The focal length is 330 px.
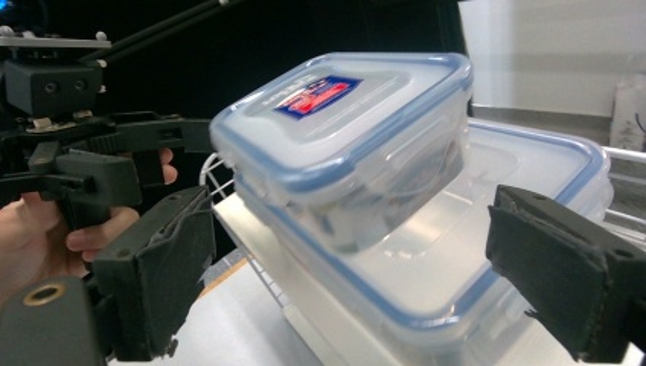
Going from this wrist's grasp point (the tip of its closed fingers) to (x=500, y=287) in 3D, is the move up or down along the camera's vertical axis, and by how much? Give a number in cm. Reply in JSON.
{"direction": "down", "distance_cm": 2.8}

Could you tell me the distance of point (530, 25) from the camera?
1419 mm

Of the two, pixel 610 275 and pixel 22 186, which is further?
pixel 22 186

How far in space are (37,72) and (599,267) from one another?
0.273 metres

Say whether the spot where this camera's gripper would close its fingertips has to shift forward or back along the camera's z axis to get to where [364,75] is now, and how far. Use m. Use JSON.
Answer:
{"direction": "forward", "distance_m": 0.042}

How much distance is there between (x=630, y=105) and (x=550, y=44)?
40.0cm

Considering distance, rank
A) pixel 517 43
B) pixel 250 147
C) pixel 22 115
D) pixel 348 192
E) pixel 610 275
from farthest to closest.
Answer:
pixel 517 43
pixel 22 115
pixel 250 147
pixel 348 192
pixel 610 275

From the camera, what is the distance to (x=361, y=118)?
0.403 ft

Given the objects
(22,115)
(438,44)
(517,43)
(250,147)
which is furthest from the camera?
(517,43)

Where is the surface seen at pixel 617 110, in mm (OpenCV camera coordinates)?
(1102, -273, 1222)

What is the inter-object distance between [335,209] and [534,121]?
185.1cm

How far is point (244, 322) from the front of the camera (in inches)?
19.00

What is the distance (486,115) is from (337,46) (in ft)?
3.187

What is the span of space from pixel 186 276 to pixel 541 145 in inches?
6.37

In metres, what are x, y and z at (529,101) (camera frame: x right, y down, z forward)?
(1.008, -0.400, 1.593)

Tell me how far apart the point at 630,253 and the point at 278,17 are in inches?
51.02

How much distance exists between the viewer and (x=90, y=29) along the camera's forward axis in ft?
2.929

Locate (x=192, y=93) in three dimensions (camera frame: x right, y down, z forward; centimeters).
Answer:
(-42.4, -29.6, 108.5)

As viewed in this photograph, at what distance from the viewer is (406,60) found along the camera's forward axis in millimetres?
150

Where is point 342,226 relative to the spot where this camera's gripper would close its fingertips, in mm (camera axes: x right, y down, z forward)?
(-2, 7, 9)

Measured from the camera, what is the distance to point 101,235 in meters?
0.212

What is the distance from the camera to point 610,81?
4.232 ft

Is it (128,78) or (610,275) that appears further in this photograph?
(128,78)

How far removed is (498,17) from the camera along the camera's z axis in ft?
4.947

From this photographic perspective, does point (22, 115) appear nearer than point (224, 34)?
Yes

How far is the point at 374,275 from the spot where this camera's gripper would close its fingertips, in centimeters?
3.4

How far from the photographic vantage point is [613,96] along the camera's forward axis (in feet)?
4.291
